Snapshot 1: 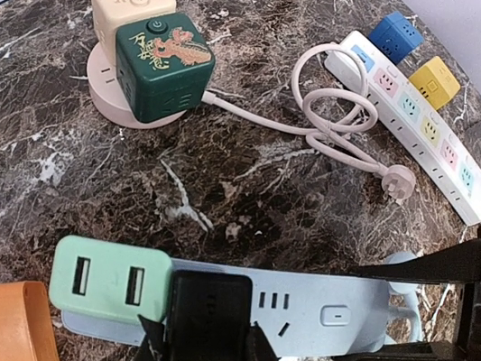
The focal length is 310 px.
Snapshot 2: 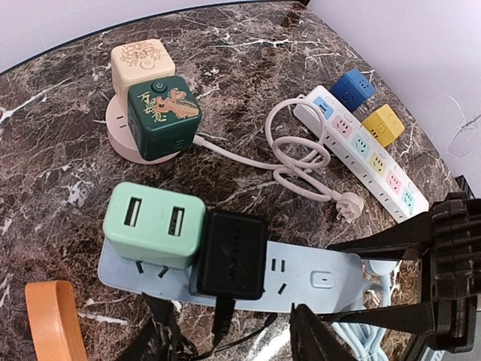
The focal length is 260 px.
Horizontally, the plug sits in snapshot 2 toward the left.
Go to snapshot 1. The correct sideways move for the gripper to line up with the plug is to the right.
